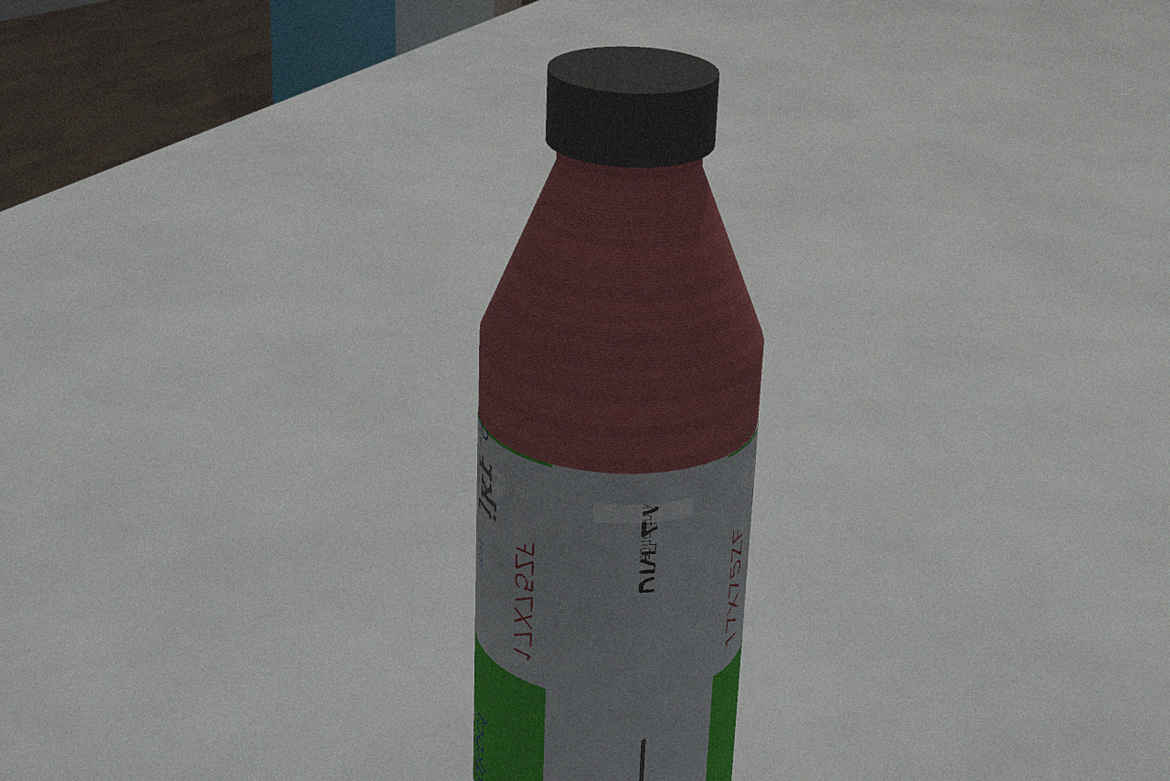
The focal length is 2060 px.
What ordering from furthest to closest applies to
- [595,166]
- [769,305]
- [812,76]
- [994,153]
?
[812,76], [994,153], [769,305], [595,166]

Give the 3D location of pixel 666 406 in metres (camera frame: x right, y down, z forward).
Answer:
(0.014, 0.003, 0.358)

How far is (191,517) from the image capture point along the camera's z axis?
54.5 centimetres

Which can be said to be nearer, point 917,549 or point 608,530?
point 608,530

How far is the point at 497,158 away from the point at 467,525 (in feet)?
1.018

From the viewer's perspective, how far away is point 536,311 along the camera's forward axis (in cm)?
36.0

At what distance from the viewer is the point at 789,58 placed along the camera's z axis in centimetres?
98.1

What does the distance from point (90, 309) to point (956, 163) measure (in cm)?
36.3

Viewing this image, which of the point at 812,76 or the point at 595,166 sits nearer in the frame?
the point at 595,166

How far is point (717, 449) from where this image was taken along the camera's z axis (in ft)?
1.205

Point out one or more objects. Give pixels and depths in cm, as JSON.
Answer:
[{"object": "bottle", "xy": [616, 444], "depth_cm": 36.0}]

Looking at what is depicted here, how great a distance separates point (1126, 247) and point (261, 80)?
3.013 m

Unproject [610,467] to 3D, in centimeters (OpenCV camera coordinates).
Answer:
(0.4, 1.4, 36.1)

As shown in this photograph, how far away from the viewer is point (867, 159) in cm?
84.4

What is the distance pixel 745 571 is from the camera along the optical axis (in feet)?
1.285

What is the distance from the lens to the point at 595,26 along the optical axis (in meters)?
1.023

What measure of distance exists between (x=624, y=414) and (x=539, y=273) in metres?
0.029

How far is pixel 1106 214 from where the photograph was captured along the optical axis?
0.791 metres
